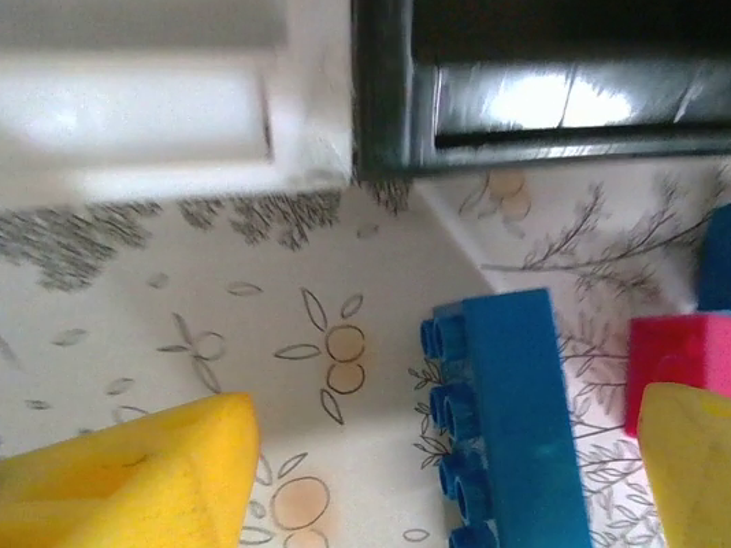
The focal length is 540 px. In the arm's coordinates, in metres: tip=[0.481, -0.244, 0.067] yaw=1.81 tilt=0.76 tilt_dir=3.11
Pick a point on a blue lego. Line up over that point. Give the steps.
Blue lego: pixel (509, 425)
Spot straight below the gripper: (408, 402)
Gap right in the picture ≈ 0.015 m
Gap up in the picture ≈ -0.004 m
Picture right, in the arm's axes = (cos(yaw), sin(yaw)) = (cos(1.81), sin(1.81)) = (-0.237, 0.972)
Picture up, in the arm's axes = (-sin(yaw), cos(yaw)) = (-0.972, -0.237)
Move = gap right × picture right + gap up × picture up = 0.015 × (-0.237, 0.972) + (-0.004) × (-0.972, -0.237) = (0.000, 0.016) m
Goal = tip + move = (0.481, -0.244) + (0.000, 0.016) = (0.481, -0.228) m
Distance to move = √(0.000² + 0.016²) = 0.016 m
Lined up before the move (within 0.02 m)? 0.016 < 0.02, so yes
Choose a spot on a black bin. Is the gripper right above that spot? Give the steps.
Black bin: pixel (600, 110)
Spot straight below the gripper: (408, 402)
Gap right in the picture ≈ 0.036 m
Gap up in the picture ≈ 0.062 m
Picture right, in the arm's axes = (cos(yaw), sin(yaw)) = (cos(1.81), sin(1.81)) = (-0.237, 0.972)
Picture up, in the arm's axes = (-sin(yaw), cos(yaw)) = (-0.972, -0.237)
Move = gap right × picture right + gap up × picture up = 0.036 × (-0.237, 0.972) + 0.062 × (-0.972, -0.237) = (-0.069, 0.020) m
Goal = tip + move = (0.481, -0.244) + (-0.069, 0.020) = (0.412, -0.224) m
Distance to move = √((-0.069)² + 0.020²) = 0.072 m
Lined up (within 0.02 m)? 0.072 ≥ 0.02, so no
